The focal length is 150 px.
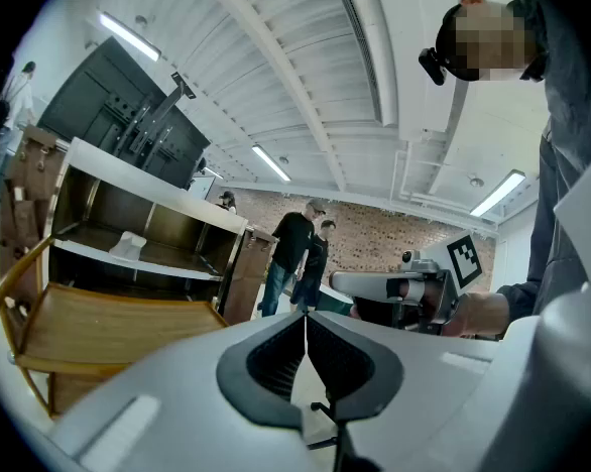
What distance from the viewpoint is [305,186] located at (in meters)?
4.117

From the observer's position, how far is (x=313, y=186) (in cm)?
399.1

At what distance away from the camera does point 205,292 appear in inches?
30.98

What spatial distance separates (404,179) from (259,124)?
2769 millimetres

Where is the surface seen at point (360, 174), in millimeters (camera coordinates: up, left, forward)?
(1303, -1362, 2930)

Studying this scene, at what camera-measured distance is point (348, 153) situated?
2360 mm

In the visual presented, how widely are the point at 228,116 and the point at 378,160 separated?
3.019 metres

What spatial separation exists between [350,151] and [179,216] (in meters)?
2.707

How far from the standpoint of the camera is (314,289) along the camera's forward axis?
225.8cm

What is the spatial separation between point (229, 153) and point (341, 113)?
3.590m

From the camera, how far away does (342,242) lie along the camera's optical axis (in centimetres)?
325.7

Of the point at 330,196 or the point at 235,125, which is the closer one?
the point at 235,125

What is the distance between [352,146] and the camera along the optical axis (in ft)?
7.457

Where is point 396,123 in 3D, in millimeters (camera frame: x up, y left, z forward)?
(1259, -1097, 1253)

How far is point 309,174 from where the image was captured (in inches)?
149.03

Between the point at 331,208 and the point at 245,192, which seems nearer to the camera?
the point at 331,208

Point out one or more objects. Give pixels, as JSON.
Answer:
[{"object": "slipper", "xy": [128, 247]}]

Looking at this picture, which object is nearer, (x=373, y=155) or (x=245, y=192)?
(x=373, y=155)
